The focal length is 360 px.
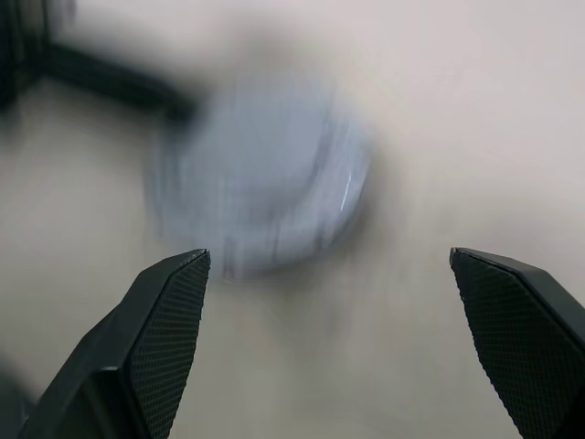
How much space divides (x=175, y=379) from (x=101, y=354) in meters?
0.019

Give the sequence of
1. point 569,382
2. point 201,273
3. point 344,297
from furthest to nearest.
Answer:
point 344,297
point 201,273
point 569,382

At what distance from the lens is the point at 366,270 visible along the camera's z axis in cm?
15.4

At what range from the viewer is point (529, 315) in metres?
0.069

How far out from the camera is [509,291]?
0.246 ft

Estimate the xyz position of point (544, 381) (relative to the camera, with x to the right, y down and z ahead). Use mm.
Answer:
(45, 29, 65)

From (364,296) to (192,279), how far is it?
83 mm

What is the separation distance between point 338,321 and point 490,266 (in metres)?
0.074

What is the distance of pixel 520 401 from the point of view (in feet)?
0.233

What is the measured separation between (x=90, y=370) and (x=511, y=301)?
7.9cm

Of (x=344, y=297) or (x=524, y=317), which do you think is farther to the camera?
(x=344, y=297)

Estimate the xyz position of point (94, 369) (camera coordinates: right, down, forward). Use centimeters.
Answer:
(-3.0, 2.2, 5.5)

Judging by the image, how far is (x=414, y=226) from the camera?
0.160 m

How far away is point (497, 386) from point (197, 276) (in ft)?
0.240

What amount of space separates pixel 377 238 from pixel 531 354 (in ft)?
0.309

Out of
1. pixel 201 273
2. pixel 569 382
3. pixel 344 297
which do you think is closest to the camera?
pixel 569 382

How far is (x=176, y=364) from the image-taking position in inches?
2.89

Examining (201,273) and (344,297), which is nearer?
(201,273)

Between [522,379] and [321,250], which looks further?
[321,250]

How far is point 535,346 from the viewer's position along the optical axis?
67mm

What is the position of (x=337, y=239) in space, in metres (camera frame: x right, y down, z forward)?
(0.020, 0.007, 0.161)

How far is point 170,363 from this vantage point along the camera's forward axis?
7.0cm

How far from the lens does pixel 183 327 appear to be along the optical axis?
79 mm
